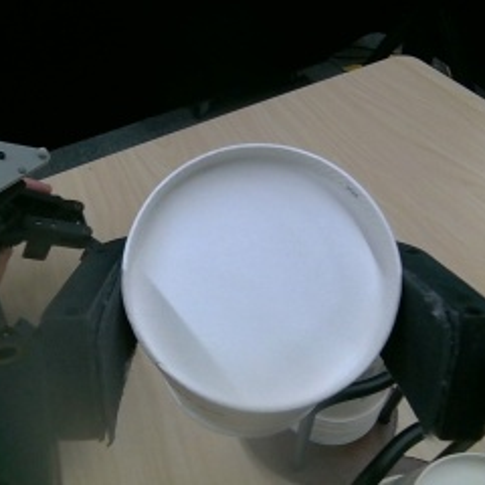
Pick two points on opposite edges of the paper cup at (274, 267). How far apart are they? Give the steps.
Actual span ≈ 5.2 cm
Opposite edges: (151, 356), (370, 200)
Apparent span = sqrt((370 - 151)^2 + (356 - 200)^2) = 269 px
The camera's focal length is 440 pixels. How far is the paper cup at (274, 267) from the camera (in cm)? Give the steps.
Distance from the camera = focal length * actual span / apparent span = 440 * 5.2 / 269 = 8.5 cm
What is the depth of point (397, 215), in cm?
39.9
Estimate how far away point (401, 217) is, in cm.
39.7
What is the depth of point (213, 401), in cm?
7.6
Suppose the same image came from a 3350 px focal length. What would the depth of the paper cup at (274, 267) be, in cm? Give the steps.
Distance from the camera = focal length * actual span / apparent span = 3350 * 5.2 / 269 = 64.8 cm
